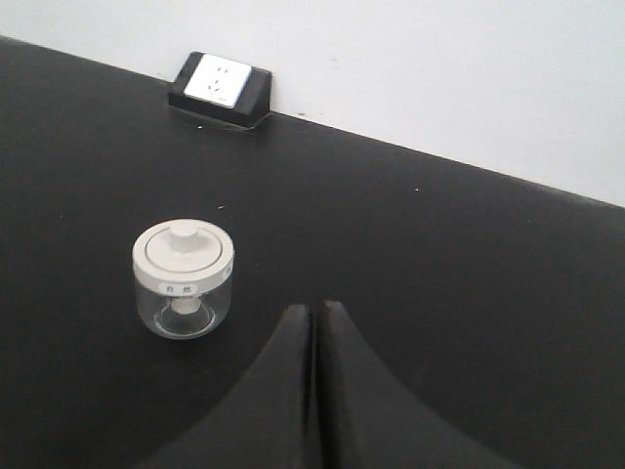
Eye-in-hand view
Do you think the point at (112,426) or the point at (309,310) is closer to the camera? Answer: The point at (112,426).
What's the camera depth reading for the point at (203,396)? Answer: 38.6 cm.
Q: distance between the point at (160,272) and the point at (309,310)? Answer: 16.2 cm.
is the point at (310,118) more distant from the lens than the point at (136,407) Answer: Yes.
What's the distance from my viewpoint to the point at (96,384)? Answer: 37.9 cm.
